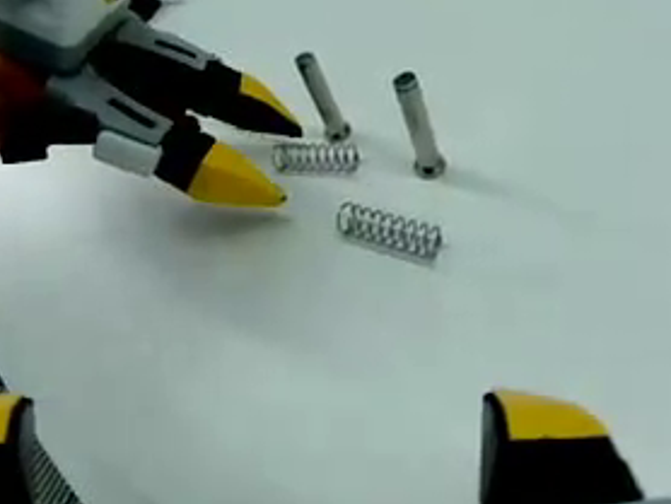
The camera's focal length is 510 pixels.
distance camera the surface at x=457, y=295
21.1 cm

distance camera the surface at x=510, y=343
18.9 cm

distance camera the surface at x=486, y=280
20.9 cm

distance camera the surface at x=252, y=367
22.1 cm

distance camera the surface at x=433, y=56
31.7 cm

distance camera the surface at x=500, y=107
26.8 cm

